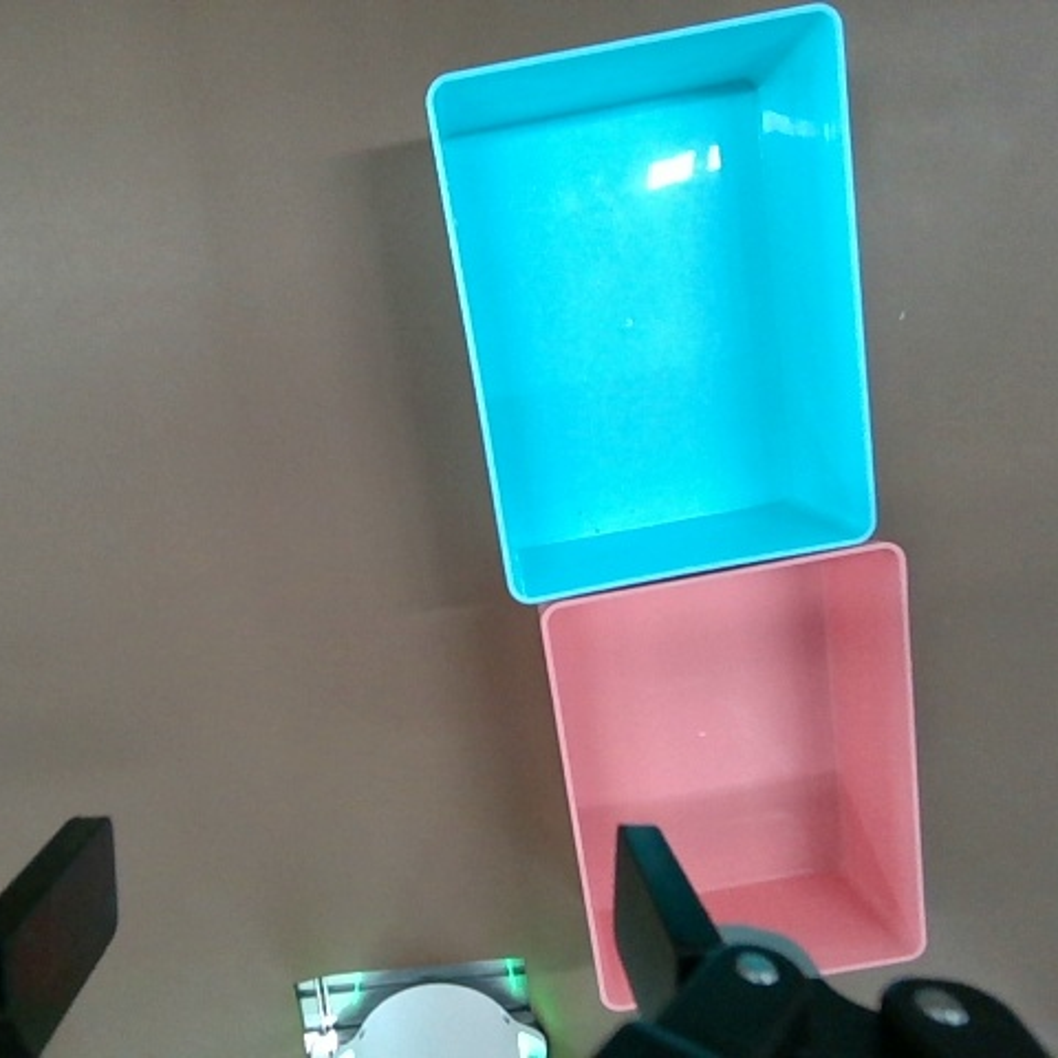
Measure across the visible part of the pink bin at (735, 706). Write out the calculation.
True size ≈ 25.5 cm
Opposite edges: (571, 806), (913, 750)
Size in the image = √((913 − 571)² + (806 − 750)²) = 347 px
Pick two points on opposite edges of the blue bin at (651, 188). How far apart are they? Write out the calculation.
True size ≈ 25.3 cm
Opposite edges: (468, 338), (857, 273)
Size in the image = √((857 − 468)² + (338 − 273)²) = 394 px
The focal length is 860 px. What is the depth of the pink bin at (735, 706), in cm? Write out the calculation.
Distance from the camera = focal length × true size / size in the image = 860 × 25.5 / 347 = 63.2 cm
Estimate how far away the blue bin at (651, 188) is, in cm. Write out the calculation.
Distance from the camera = focal length × true size / size in the image = 860 × 25.3 / 394 = 55.2 cm
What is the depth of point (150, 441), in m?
0.625
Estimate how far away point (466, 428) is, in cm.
62.8
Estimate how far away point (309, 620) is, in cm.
65.7
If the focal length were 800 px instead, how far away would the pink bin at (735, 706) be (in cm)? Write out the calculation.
Distance from the camera = focal length × true size / size in the image = 800 × 25.5 / 347 = 58.8 cm
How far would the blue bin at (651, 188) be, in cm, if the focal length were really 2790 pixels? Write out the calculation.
Distance from the camera = focal length × true size / size in the image = 2790 × 25.3 / 394 = 179.2 cm
